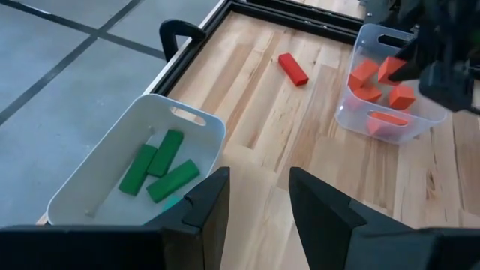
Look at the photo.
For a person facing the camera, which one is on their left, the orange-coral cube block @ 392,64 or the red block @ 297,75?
the orange-coral cube block
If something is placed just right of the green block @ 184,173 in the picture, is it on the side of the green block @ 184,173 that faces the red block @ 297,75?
yes
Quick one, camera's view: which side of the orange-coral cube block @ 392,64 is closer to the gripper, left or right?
left
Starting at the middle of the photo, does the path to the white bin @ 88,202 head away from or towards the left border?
towards
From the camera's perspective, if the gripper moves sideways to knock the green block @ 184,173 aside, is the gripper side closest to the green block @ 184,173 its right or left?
left
